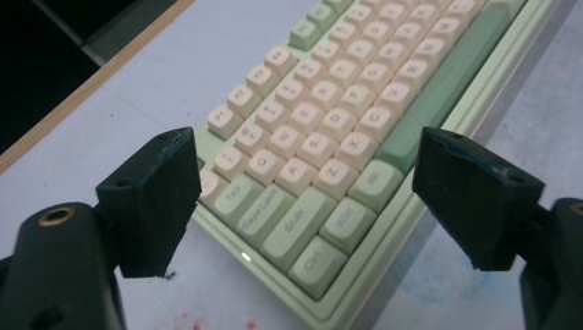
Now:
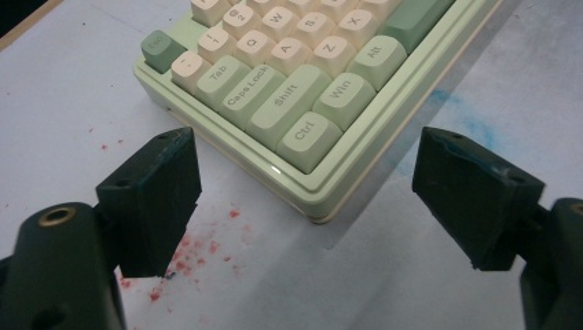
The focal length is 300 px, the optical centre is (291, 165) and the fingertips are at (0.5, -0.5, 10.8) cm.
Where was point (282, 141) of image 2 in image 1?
[293, 270]
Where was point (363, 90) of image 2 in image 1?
[365, 218]
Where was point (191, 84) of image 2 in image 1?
[210, 203]
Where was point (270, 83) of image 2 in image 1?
[280, 205]
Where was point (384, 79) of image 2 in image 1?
[384, 203]
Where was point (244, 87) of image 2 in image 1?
[256, 209]
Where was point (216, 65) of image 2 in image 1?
[231, 184]
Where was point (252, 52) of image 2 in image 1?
[262, 172]
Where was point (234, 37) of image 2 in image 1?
[247, 155]
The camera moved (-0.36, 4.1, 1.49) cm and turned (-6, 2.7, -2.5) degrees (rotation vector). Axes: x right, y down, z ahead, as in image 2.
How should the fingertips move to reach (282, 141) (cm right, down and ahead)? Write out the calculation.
In image 1: (293, 270)
Lens distortion: small
Corrected for the turn = (293, 270) rotated by (6, -2.7, 2.5) degrees = (275, 236)
Shift in y = 236 − 141 = 95 px
Pixels from centre = 236 − 165 = 71 px
Depth = (focal length × move down − pixels from centre × move ahead) / shift = (300 × 4.1 − 71 × 1.49) / 95 = (1230 − 105.79) / 95 = 1124.21 / 95 = 11.8 cm
Right of the camera = (x − centre x) × depth / focal length = (282 − 291) × 11.8 / 300 = -0.4 cm
Down from the camera = (y − centre y) × depth / focal length = (141 − 165) × 11.8 / 300 = -0.9 cm
Offset = (right, down, depth) − fingertips = (-0.4, -0.9, 11.8) − (0.5, -0.5, 10.8) = (-0.9, -0.4, 1.0) cm
Between the fingers? maybe
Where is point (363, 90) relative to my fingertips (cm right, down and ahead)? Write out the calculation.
In image 1: (365, 218)
Lens distortion: small
Corrected for the turn = (365, 218) rotated by (6, -2.7, 2.5) degrees = (348, 188)
Shift in y = 188 − 90 = 98 px
Pixels from centre = 188 − 165 = 23 px
Depth = (focal length × move down − pixels from centre × move ahead) / shift = (300 × 4.1 − 23 × 1.49) / 98 = (1230 − 34.27) / 98 = 1195.73 / 98 = 12.2 cm
Right of the camera = (x − centre x) × depth / focal length = (363 − 291) × 12.2 / 300 = 2.9 cm
Down from the camera = (y − centre y) × depth / focal length = (90 − 165) × 12.2 / 300 = -3.0 cm
Offset = (right, down, depth) − fingertips = (2.9, -3.0, 12.2) − (0.5, -0.5, 10.8) = (2.4, -2.5, 1.4) cm
Between the fingers? no
